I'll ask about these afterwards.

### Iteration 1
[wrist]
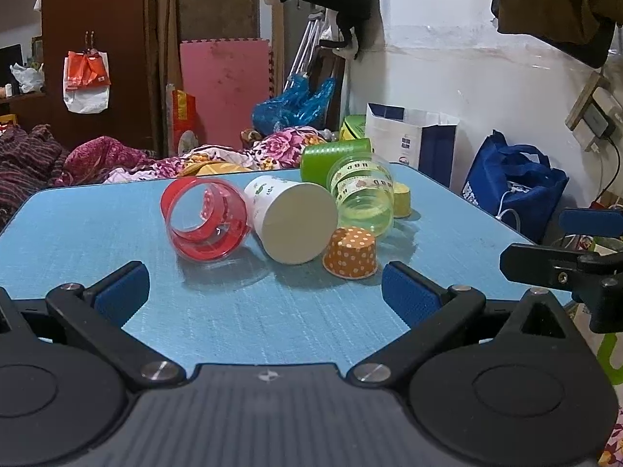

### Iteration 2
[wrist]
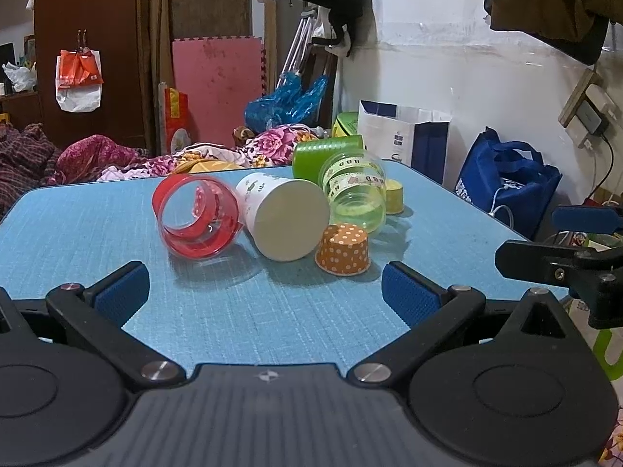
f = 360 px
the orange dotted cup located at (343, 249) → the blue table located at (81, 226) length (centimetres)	27.1
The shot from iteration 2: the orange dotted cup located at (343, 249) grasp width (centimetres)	4.3
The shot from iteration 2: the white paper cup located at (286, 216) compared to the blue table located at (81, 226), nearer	white paper cup
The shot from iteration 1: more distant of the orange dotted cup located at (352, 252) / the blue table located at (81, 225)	blue table
